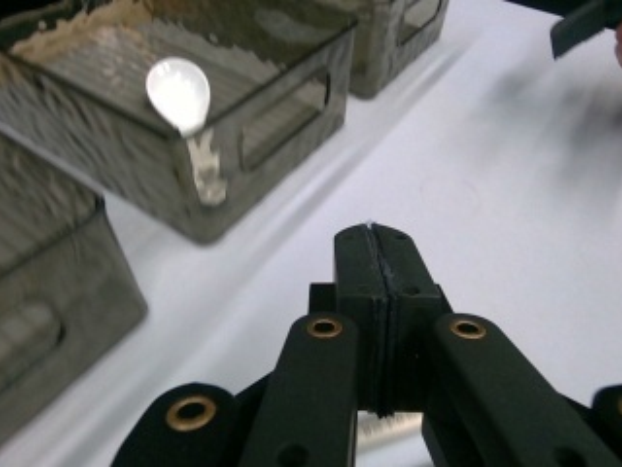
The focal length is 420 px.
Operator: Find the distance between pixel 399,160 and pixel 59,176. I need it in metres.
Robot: The distance of pixel 399,160 from pixel 59,176 is about 0.205 m.
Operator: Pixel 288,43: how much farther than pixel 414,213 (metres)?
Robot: From the viewpoint, pixel 288,43 is farther than pixel 414,213 by approximately 0.041 m.
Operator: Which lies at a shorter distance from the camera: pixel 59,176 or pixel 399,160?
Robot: Of pixel 399,160 and pixel 59,176, the one nearer the lens is pixel 59,176.
